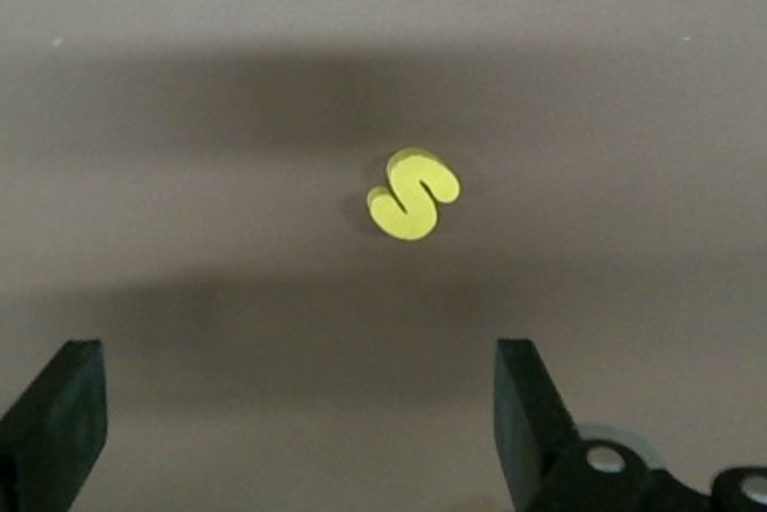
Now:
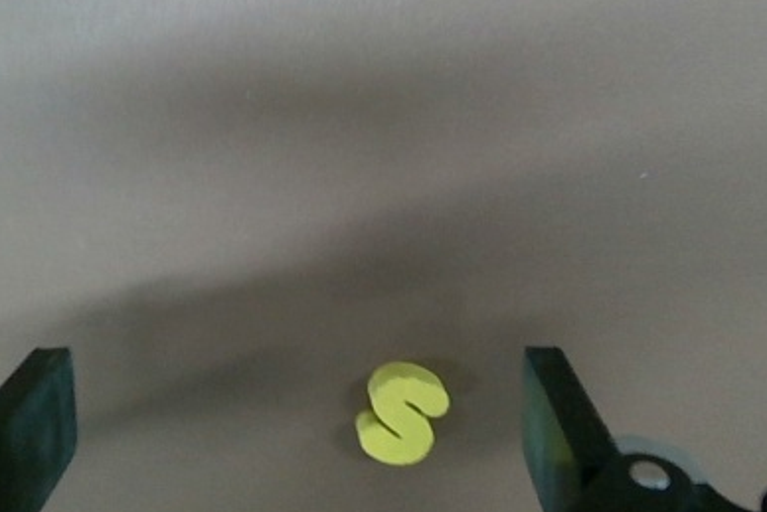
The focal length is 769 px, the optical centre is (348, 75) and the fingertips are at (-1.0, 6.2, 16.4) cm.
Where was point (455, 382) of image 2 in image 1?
[467, 179]
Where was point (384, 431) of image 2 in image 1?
[394, 204]
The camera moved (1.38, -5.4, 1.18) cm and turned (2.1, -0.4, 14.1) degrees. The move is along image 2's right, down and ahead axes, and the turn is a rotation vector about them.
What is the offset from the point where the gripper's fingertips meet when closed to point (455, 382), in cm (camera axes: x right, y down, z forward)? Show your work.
In image 1: (467, 179)
Lens distortion: small
With the camera's turn undone = (467, 179) rotated by (-2.1, 0.4, -14.1) degrees = (498, 175)
Shift in y = 175 − 382 = -207 px
Pixels from centre = 175 − 75 = 100 px
Depth = (focal length × move down − pixels from centre × move ahead) ÷ shift = (769 × (-5.4) − 100 × 1.18) ÷ (-207) = (-4152.6 − 118) ÷ (-207) = -4270.6 ÷ (-207) = 20.6 cm
Right of the camera = (x − centre x) × depth ÷ focal length = (455 − 348) × 20.6 ÷ 769 = 2.9 cm
Down from the camera = (y − centre y) × depth ÷ focal length = (382 − 75) × 20.6 ÷ 769 = 8.2 cm
From the fingertips = (right, down, depth) − fingertips = (2.9, 8.2, 20.6) − (-1.0, 6.2, 16.4) = (3.9, 2.0, 4.2) cm
Between the fingers? no
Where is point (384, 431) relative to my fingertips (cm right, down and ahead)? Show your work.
In image 1: (394, 204)
Lens distortion: small
With the camera's turn undone = (394, 204) rotated by (-2.1, 0.4, -14.1) degrees = (433, 217)
Shift in y = 217 − 431 = -214 px
Pixels from centre = 217 − 75 = 142 px
Depth = (focal length × move down − pixels from centre × move ahead) ÷ shift = (769 × (-5.4) − 142 × 1.18) ÷ (-214) = (-4152.6 − 167.56) ÷ (-214) = -4320.16 ÷ (-214) = 20.2 cm
Right of the camera = (x − centre x) × depth ÷ focal length = (384 − 348) × 20.2 ÷ 769 = 0.9 cm
Down from the camera = (y − centre y) × depth ÷ focal length = (431 − 75) × 20.2 ÷ 769 = 9.4 cm
From the fingertips = (right, down, depth) − fingertips = (0.9, 9.4, 20.2) − (-1.0, 6.2, 16.4) = (1.9, 3.2, 3.8) cm
Between the fingers? no
